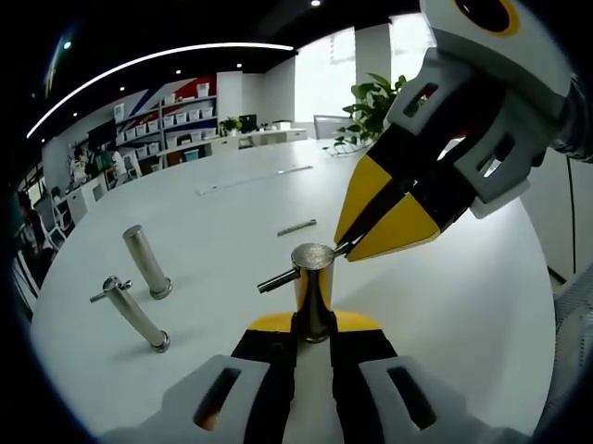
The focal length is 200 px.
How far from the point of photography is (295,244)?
0.205 meters

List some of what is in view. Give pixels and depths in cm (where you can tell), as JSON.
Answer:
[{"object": "cotter pin", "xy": [276, 278]}, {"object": "upright metal pin", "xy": [314, 278], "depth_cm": 8.4}]

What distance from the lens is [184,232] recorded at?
22.6 cm

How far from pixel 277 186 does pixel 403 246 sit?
32.5 centimetres

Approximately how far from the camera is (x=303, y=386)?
3.27 inches

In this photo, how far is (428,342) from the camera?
99 mm

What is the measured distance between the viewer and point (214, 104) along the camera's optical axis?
392.6cm

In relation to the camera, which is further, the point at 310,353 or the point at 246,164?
the point at 246,164

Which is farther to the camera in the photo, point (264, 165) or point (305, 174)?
point (264, 165)

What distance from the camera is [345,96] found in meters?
2.808

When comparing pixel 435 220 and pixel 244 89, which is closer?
pixel 435 220

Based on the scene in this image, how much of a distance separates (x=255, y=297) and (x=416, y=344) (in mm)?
125

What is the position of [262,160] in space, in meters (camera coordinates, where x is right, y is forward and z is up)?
(-0.153, 0.620, 0.222)

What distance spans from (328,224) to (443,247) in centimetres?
14.7

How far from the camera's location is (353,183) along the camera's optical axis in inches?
3.72

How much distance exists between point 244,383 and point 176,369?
85mm

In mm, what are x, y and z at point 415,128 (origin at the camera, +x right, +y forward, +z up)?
(50, 73, 46)

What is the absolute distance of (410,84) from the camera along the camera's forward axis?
2.84 inches
